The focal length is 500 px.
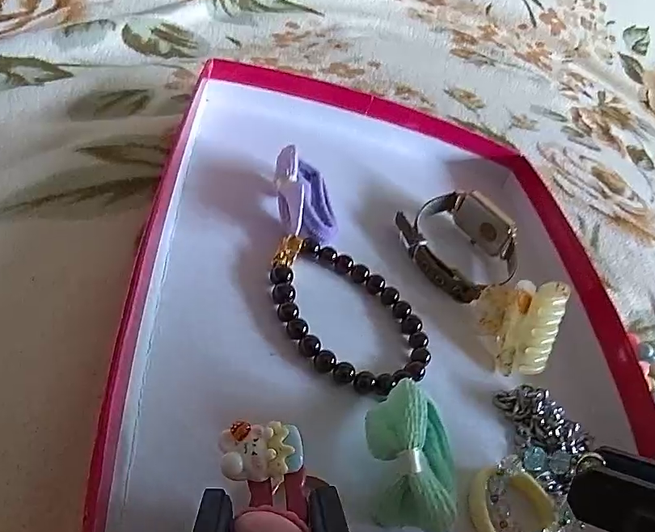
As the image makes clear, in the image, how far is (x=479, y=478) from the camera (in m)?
0.154

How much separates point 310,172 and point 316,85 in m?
0.078

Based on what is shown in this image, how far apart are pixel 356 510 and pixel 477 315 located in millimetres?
108

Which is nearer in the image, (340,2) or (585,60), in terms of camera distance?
(340,2)

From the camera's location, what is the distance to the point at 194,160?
0.747ft

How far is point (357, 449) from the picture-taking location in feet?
0.490

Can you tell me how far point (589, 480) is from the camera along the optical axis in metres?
0.129

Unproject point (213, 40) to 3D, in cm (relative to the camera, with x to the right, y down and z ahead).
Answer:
(-8.5, -18.9, 37.3)

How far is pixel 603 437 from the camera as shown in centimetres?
18.9

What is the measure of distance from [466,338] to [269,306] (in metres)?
0.085

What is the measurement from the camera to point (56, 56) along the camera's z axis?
0.302 m

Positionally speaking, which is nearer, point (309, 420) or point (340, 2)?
point (309, 420)

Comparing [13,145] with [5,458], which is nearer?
[5,458]

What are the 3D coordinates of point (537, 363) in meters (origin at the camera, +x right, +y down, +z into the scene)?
(0.090, 0.037, 0.197)

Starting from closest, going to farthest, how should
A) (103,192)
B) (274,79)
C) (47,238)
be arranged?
1. (47,238)
2. (103,192)
3. (274,79)

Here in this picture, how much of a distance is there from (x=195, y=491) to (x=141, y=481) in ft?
0.051

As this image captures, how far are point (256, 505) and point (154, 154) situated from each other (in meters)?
0.174

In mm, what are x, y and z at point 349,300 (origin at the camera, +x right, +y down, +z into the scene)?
(9, 13, 196)

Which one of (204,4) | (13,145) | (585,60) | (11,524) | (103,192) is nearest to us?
(11,524)

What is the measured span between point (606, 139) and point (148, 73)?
0.449m

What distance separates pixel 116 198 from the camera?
196 millimetres

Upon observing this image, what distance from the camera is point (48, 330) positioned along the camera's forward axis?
0.145 metres

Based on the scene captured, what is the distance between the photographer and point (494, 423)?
0.177 m
